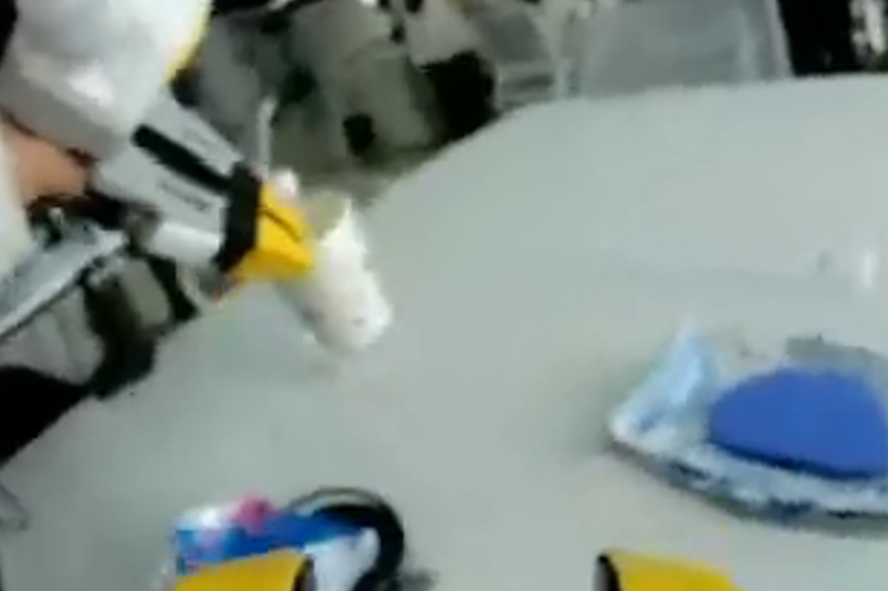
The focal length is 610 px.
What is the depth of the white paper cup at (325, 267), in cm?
37.0
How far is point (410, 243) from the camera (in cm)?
75.0
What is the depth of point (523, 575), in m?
0.283
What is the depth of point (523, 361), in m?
0.450
